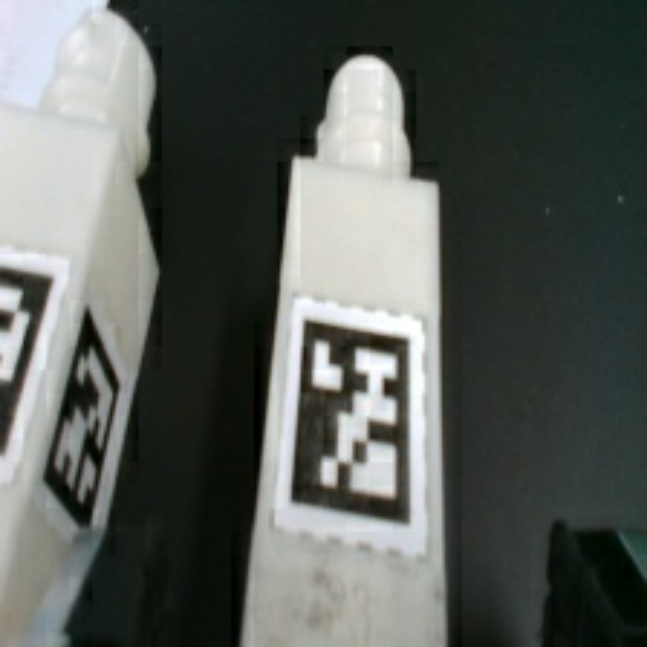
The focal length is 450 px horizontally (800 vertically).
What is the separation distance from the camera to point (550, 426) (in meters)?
0.11

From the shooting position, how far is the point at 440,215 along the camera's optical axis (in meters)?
0.13

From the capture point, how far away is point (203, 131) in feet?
0.44

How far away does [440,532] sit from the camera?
0.07m

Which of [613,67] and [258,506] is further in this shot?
[613,67]

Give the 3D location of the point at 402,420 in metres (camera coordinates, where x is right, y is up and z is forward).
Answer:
(0.013, -0.010, 0.078)

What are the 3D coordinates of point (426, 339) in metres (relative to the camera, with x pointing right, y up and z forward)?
(0.018, -0.002, 0.083)

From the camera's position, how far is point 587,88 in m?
0.15

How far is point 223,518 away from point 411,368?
48mm

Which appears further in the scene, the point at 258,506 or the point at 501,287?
the point at 501,287

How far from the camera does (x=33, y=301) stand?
0.269ft

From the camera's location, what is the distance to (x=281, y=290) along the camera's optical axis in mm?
86

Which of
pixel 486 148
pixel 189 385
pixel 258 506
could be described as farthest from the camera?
pixel 486 148

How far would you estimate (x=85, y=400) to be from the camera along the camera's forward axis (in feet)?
0.29

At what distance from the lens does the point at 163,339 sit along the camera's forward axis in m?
0.11

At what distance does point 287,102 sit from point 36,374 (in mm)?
85

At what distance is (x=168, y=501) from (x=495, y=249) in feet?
0.31

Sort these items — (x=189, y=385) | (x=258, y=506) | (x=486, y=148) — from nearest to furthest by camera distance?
(x=258, y=506) < (x=189, y=385) < (x=486, y=148)

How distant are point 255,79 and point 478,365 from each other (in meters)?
0.08

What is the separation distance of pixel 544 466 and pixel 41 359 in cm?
10.8

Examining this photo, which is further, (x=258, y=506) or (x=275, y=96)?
(x=275, y=96)

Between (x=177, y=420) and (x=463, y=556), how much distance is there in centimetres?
6.8

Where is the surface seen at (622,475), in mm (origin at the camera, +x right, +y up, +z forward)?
(71, -21, 111)
